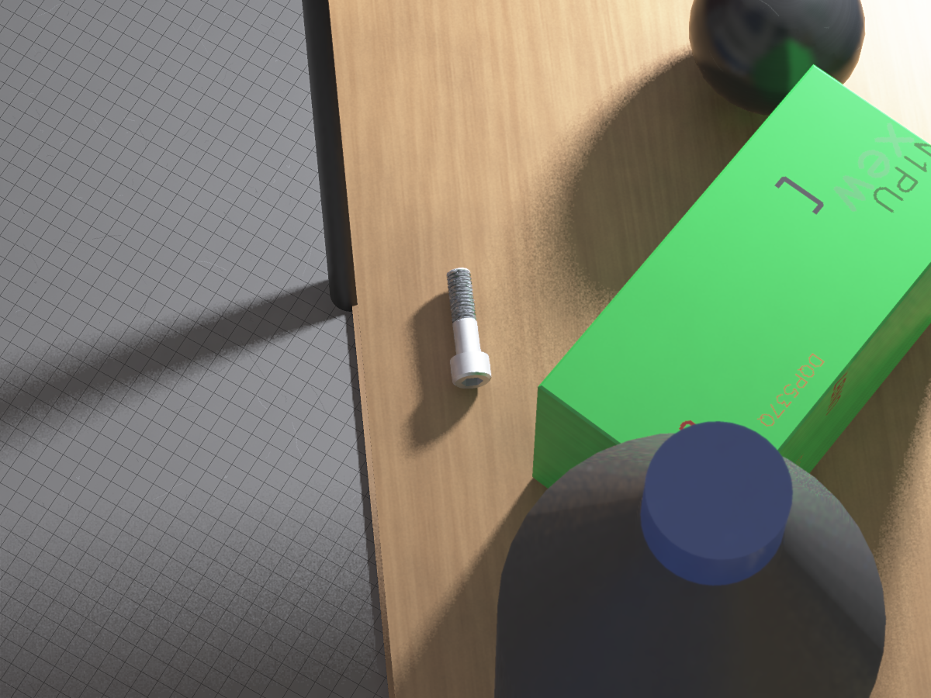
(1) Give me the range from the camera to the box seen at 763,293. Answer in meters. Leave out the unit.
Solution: 0.89
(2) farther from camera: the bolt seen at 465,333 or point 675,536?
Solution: bolt seen at 465,333
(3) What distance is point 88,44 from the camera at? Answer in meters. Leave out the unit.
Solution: 1.36
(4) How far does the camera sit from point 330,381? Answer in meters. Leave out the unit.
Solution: 1.30
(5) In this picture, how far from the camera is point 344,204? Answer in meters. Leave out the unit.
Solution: 1.21
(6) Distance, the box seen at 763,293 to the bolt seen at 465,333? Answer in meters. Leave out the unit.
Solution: 0.11
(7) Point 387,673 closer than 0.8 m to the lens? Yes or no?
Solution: no
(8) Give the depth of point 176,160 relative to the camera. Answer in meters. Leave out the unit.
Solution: 1.34
